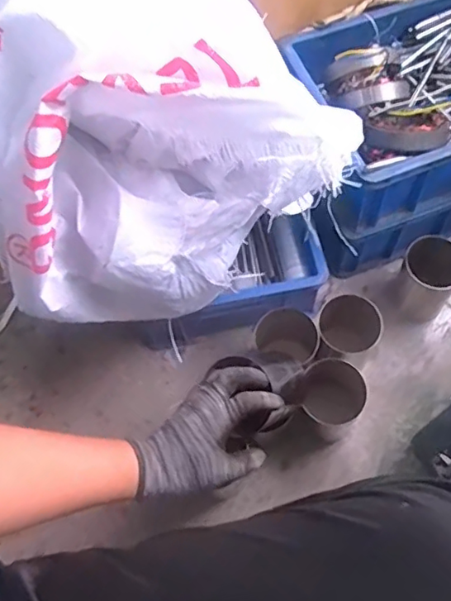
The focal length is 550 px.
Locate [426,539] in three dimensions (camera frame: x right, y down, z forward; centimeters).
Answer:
(12.9, 15.2, 35.3)

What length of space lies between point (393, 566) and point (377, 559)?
1.1 centimetres

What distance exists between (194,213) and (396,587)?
414 mm

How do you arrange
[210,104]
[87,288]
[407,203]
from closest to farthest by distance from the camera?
[210,104] → [87,288] → [407,203]

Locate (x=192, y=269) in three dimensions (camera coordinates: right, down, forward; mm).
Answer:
(-35, -34, 612)

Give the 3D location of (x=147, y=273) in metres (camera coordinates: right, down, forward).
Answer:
(-0.081, -0.029, 0.584)

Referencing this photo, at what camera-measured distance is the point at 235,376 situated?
604 mm

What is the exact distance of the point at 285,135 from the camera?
0.475 meters

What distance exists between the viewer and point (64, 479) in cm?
51.9

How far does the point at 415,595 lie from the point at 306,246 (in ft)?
1.853

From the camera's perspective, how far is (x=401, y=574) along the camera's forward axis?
353 millimetres

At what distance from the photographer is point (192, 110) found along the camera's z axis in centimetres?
48.3

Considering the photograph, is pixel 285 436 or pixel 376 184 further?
pixel 285 436

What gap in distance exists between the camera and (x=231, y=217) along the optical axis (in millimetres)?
593

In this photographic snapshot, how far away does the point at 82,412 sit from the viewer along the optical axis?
36.04 inches

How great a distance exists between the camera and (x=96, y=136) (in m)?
0.654

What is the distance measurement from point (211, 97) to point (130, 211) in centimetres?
16.5

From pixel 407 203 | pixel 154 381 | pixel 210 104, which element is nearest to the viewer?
pixel 210 104

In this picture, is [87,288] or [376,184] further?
[376,184]

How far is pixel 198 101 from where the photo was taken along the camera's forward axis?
0.470m

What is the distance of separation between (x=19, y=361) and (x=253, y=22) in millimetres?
646

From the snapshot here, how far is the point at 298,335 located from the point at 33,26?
591 millimetres

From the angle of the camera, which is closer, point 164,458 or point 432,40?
point 164,458
